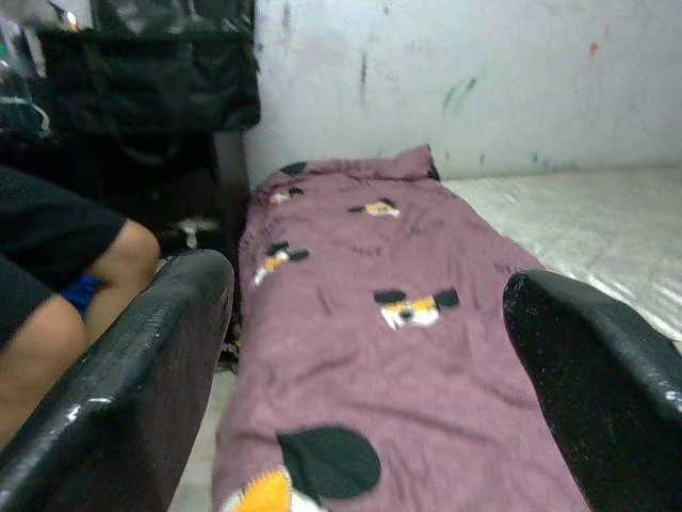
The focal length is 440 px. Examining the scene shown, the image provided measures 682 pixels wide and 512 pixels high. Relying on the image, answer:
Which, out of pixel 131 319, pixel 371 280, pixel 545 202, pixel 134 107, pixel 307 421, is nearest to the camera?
pixel 131 319

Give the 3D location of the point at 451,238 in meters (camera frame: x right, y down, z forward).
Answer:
(0.219, -0.038, 0.882)

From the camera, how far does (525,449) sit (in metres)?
0.41

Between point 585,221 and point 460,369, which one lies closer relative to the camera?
point 460,369

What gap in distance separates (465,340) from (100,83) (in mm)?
870

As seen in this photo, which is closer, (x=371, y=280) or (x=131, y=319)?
(x=131, y=319)

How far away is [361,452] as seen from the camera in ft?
1.38

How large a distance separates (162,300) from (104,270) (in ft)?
2.87

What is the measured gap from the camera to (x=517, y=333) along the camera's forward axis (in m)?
0.10

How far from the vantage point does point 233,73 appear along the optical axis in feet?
3.12

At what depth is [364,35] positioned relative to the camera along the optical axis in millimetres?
1261

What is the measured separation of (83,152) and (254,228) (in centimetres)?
41.6

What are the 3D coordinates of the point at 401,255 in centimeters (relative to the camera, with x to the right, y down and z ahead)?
(11.0, -0.3, 83.1)

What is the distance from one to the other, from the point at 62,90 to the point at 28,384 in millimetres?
630

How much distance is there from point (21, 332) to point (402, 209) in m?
0.77

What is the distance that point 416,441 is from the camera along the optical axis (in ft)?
1.42

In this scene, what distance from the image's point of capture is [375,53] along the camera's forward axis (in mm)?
1282

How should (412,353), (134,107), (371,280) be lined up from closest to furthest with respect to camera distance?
1. (412,353)
2. (371,280)
3. (134,107)

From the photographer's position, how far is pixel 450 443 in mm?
428

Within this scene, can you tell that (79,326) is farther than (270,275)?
No

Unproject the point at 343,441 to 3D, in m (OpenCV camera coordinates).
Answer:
(0.000, 0.183, 0.434)

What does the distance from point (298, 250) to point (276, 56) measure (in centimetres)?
69.3

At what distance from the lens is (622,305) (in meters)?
0.07
